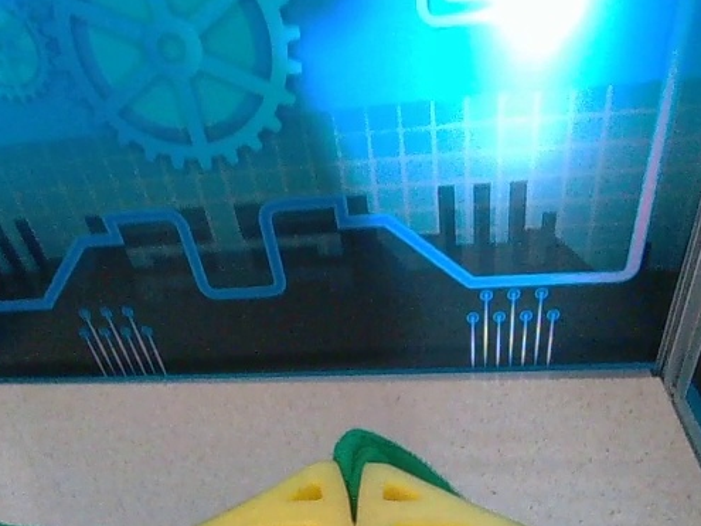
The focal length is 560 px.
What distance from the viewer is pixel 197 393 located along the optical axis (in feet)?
2.797

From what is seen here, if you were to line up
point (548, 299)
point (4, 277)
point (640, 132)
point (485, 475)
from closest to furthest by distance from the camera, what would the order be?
point (640, 132) → point (485, 475) → point (548, 299) → point (4, 277)

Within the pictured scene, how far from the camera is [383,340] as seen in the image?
83.1 cm

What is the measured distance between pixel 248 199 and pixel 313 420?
0.321 m

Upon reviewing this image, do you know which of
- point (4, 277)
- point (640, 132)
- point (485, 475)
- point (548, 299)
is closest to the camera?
point (640, 132)

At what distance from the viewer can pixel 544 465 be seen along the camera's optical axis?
2.209 feet

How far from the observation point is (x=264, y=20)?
0.593 m

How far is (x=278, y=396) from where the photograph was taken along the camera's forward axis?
828mm

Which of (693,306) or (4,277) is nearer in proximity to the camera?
(693,306)

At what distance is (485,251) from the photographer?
724 millimetres

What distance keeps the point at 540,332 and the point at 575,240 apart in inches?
6.21

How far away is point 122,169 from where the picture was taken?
70.9 centimetres

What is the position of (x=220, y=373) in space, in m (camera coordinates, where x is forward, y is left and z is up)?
(0.897, 0.213, -0.180)

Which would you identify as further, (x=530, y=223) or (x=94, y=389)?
(x=94, y=389)

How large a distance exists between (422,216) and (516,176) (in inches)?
4.79

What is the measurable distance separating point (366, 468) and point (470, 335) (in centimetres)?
74.5

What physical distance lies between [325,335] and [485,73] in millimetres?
430

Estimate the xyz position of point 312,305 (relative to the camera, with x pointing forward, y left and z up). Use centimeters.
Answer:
(80.4, 5.6, -6.2)

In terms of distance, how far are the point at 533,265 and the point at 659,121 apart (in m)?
0.221

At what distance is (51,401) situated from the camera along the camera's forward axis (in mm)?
880

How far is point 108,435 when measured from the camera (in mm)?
804

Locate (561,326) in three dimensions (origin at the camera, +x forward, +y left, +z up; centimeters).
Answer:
(78.1, -29.8, -9.0)
